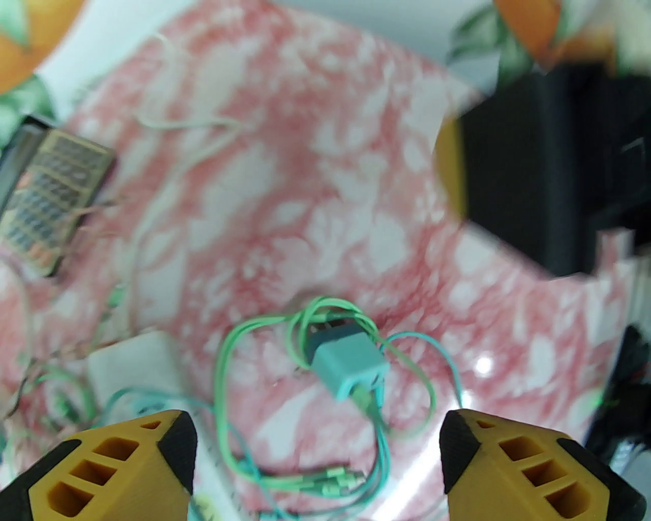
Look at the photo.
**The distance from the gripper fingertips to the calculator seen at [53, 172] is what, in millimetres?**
357

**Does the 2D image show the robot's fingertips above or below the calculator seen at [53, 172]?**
below

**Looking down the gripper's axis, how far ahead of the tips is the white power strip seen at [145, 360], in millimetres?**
107

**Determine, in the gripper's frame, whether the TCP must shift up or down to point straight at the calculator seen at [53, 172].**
up

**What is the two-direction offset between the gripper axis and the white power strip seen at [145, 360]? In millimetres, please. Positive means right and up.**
[-114, -82]

